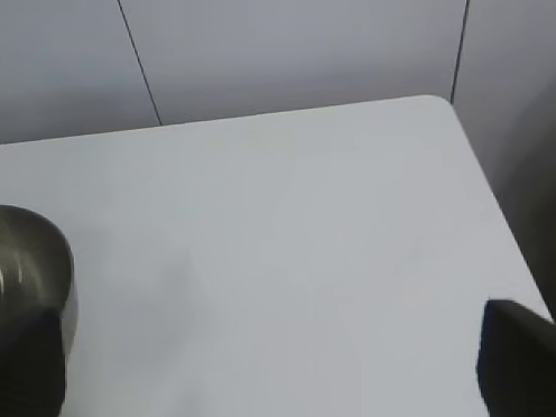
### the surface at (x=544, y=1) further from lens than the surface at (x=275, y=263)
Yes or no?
yes

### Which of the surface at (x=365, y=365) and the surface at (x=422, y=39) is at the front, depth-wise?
the surface at (x=365, y=365)

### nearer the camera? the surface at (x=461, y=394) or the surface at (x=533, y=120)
the surface at (x=461, y=394)

